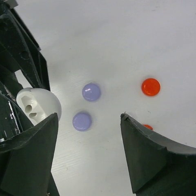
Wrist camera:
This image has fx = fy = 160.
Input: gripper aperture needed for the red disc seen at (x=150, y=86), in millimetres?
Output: Somewhere near 49 millimetres.
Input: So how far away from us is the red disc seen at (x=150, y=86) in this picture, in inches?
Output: Roughly 16.6 inches.
